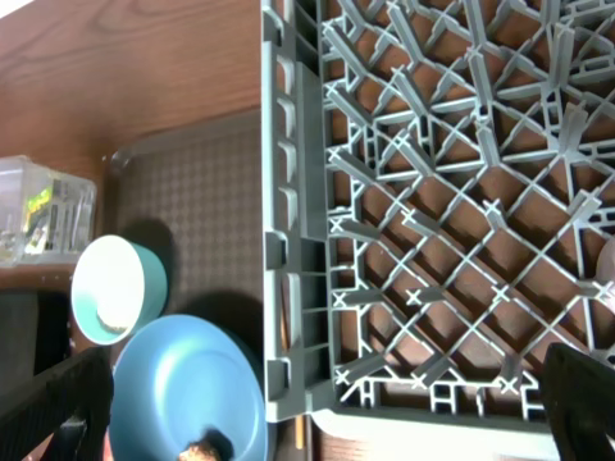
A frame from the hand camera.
Prompt: What's the depth of the spot at pixel (249, 397) in this frame?
Response: 16.4 in

Prompt: Identify the one closer to the camera: the spot at pixel (434, 101) or the spot at pixel (583, 332).
Response: the spot at pixel (583, 332)

Prompt: Is the spot at pixel (24, 159) in excess of 9.8 in from the lens? (yes/no)
Response: yes

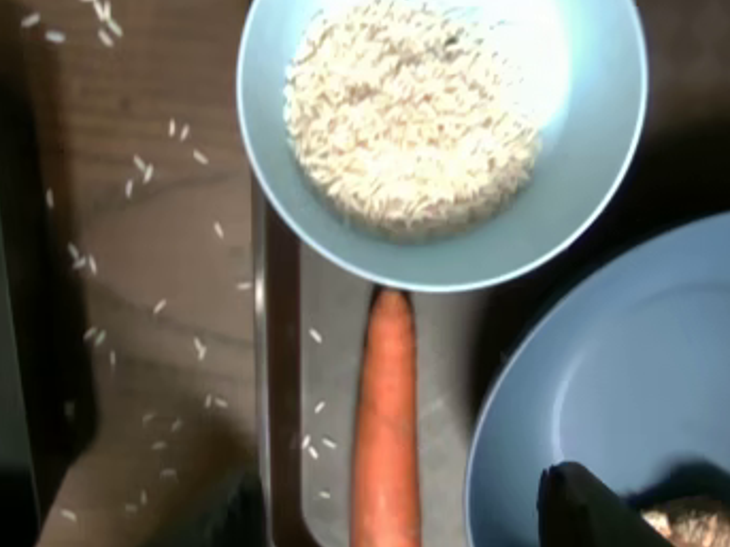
Prompt: What's the depth of the spot at pixel (190, 150) in this frame?
Response: 10.0 in

Prompt: Is the spot at pixel (69, 456) in excess of 5 in from the lens? (yes/no)
Response: yes

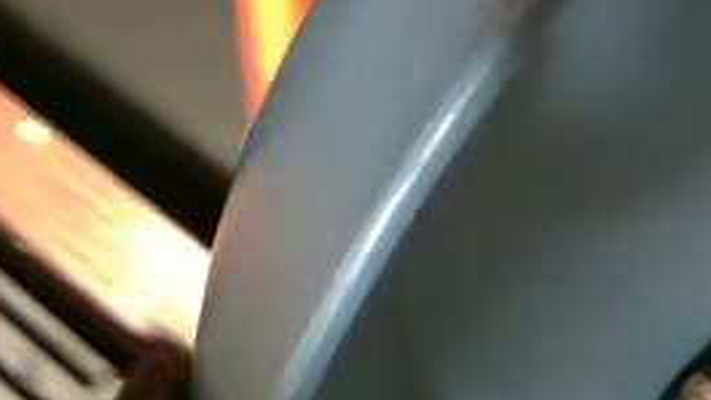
Prompt: What's the depth of the spot at pixel (28, 320) in this frame?
Response: 12.4 in

Prompt: Is the spot at pixel (46, 355) in excess of 8 in from the lens? (yes/no)
Response: yes

